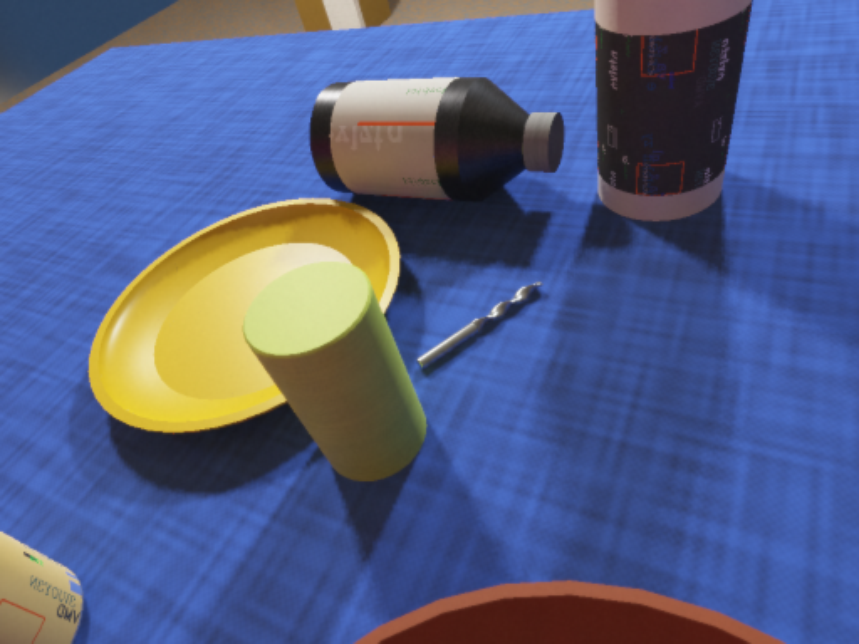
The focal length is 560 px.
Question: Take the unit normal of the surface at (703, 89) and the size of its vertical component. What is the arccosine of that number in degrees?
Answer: 90

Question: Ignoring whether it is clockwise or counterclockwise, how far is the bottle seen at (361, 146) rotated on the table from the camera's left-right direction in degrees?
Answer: 25

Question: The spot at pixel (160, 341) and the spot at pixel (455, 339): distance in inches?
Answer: 6

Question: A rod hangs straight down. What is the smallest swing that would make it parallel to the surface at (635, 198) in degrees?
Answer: 1

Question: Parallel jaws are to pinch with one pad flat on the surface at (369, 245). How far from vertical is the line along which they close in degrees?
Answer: 30

